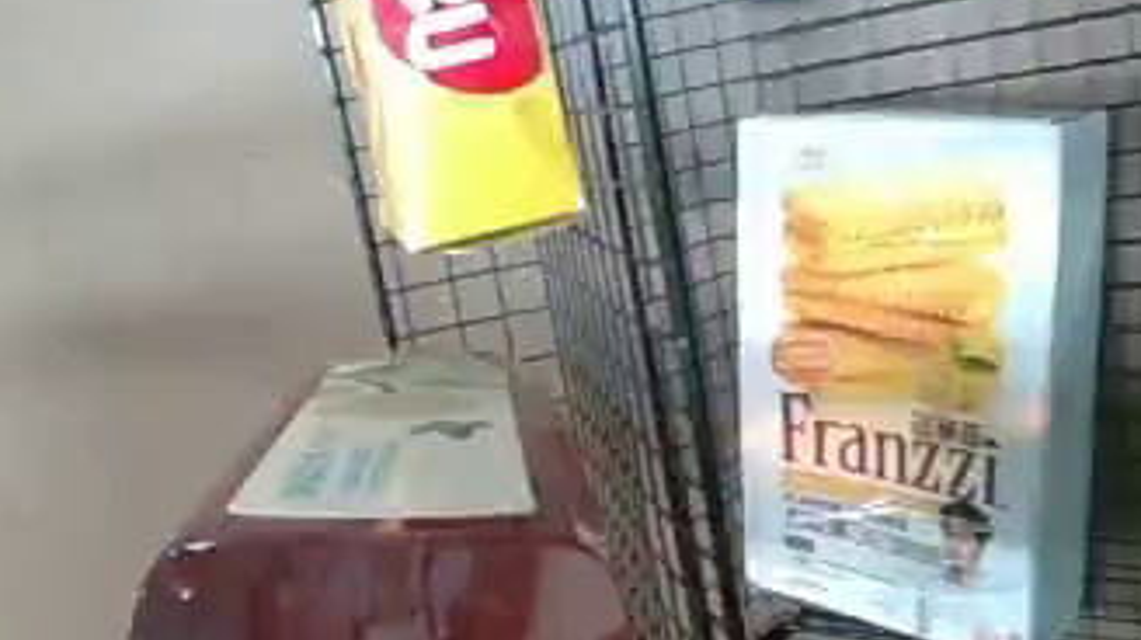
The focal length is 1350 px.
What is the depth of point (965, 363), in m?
0.376
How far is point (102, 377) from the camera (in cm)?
81.9
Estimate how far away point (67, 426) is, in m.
0.871
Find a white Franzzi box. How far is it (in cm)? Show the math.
Pixel: (920, 252)
Edge pixels: (921, 116), (921, 634)
Apparent span = 634 − 116 = 518 px
Physical span ≈ 15.4 cm
Depth = focal length × physical span / apparent span = 1350 × 15.4 / 518 = 40.1 cm
